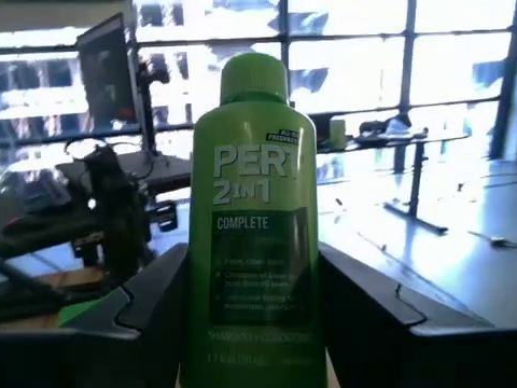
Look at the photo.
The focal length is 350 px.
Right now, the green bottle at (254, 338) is 1.3 inches from the gripper tips.
